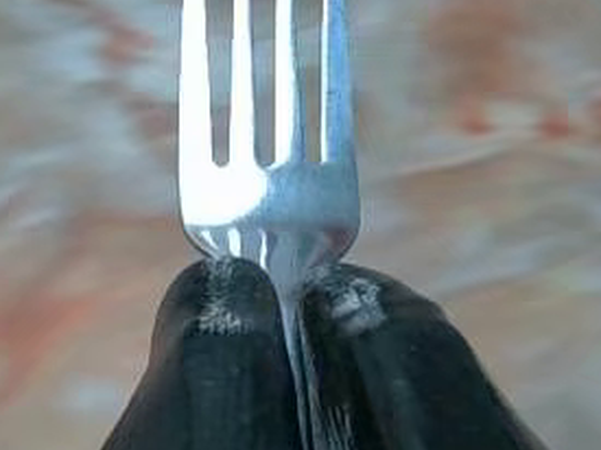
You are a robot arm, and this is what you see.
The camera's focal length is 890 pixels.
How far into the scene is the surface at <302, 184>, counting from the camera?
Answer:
12.2 cm
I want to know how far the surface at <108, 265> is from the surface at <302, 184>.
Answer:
12.0 cm
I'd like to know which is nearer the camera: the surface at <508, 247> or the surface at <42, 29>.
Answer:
The surface at <508, 247>
